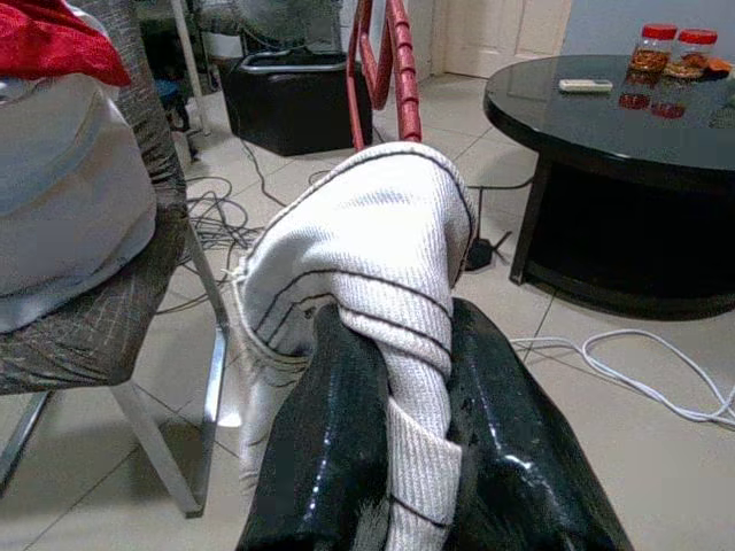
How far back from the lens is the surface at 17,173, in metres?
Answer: 0.45 metres
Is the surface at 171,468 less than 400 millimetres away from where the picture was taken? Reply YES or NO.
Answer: NO
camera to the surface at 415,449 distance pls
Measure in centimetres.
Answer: 6 centimetres
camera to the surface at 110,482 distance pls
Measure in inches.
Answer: 32 inches
